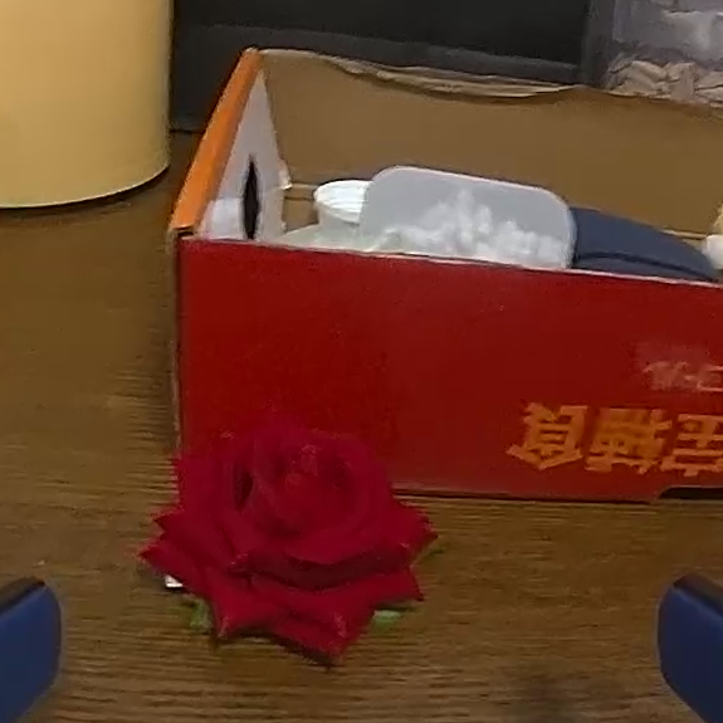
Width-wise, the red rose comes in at 55 mm.
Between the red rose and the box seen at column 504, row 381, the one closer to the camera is the red rose.
